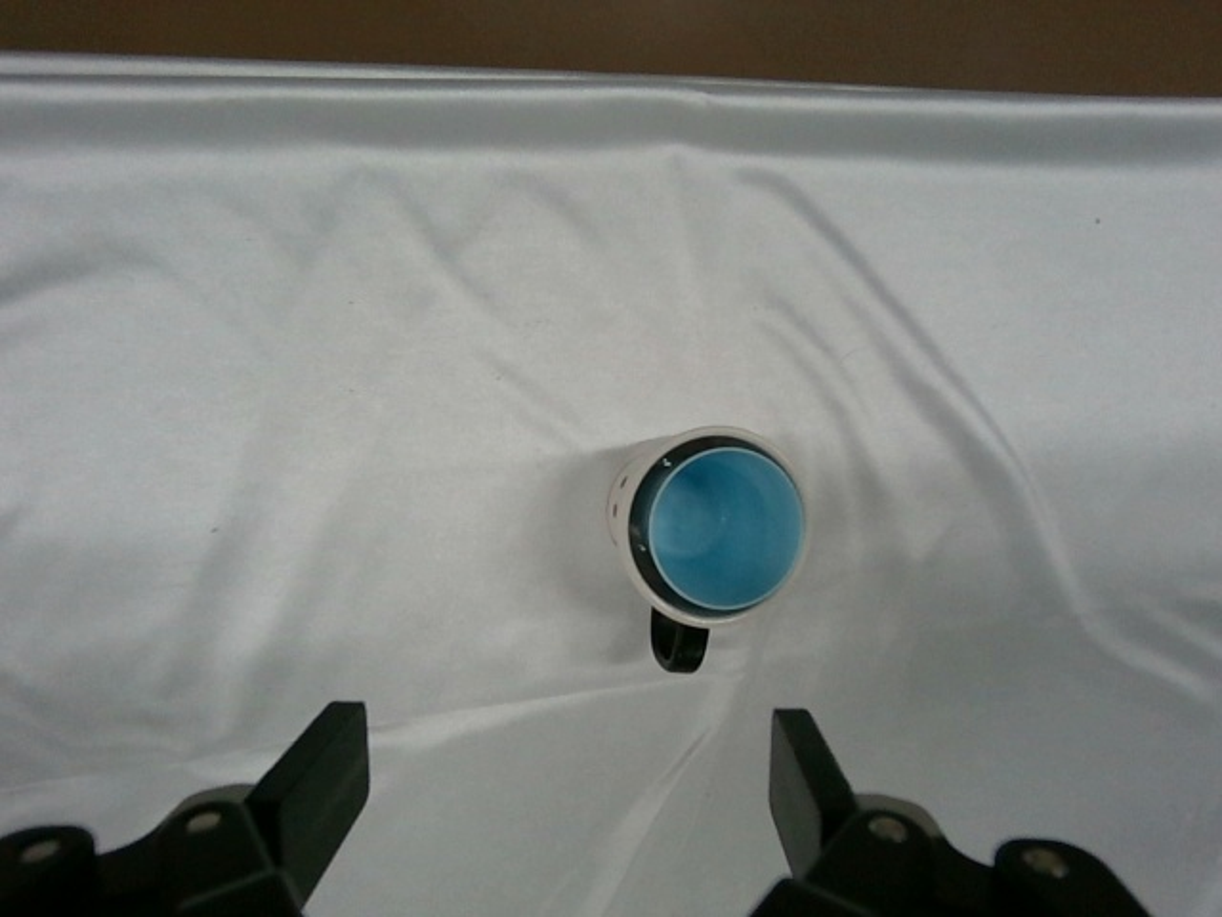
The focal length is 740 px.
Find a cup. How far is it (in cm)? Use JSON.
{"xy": [707, 516], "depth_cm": 42.1}
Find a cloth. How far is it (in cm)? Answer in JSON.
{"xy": [350, 325], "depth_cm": 39.7}
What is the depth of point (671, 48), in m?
0.422
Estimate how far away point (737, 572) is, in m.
0.375
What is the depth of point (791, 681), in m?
0.443
